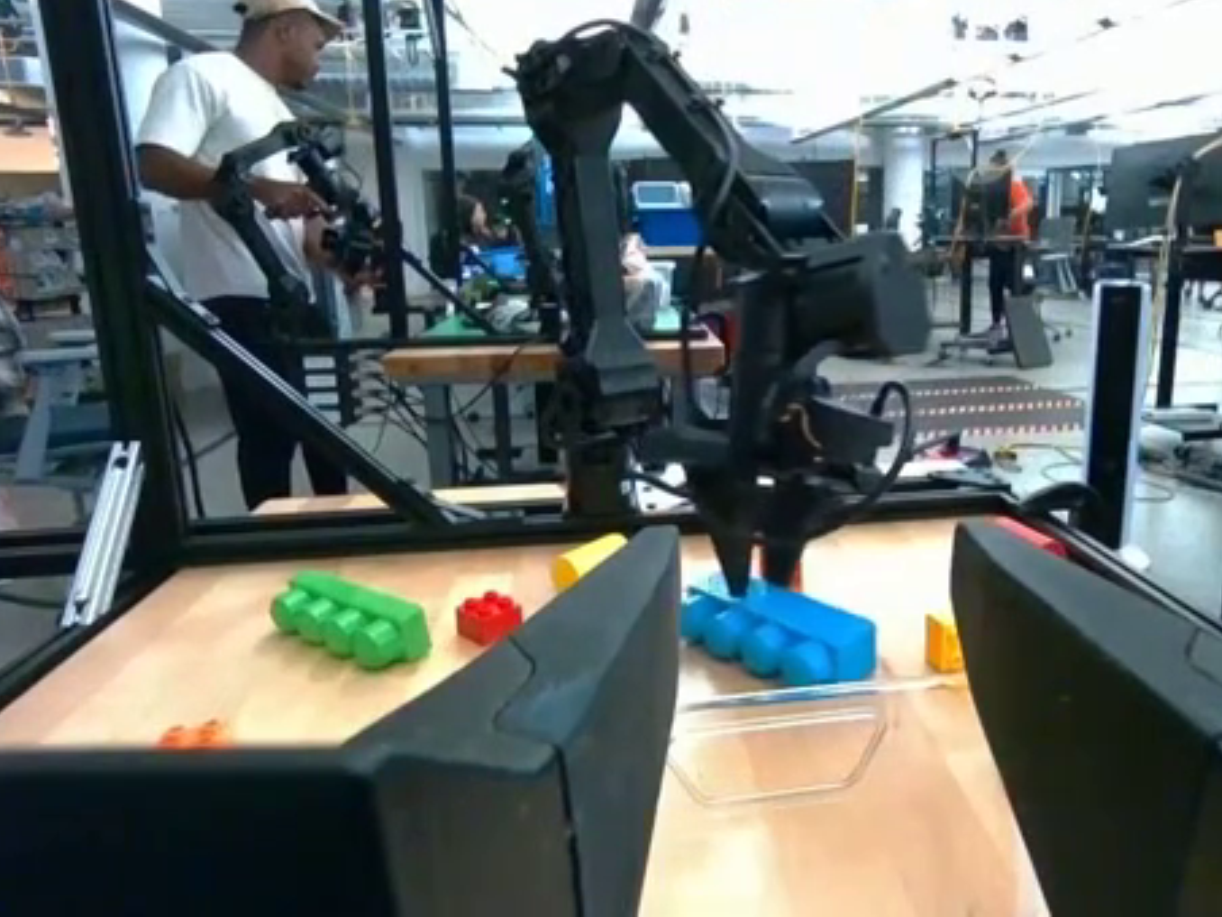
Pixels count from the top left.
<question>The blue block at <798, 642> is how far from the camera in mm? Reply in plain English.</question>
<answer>I'd estimate 512 millimetres.</answer>
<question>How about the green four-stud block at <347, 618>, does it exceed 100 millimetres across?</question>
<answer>no</answer>
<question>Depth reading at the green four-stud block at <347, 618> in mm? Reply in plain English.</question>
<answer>Maybe 591 millimetres.</answer>
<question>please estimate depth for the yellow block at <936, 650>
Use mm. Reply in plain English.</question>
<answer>Its depth is about 540 millimetres.</answer>
